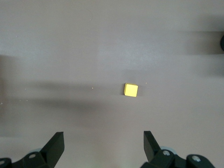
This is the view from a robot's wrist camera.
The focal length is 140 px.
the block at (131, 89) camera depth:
58.1cm
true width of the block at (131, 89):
5.7cm
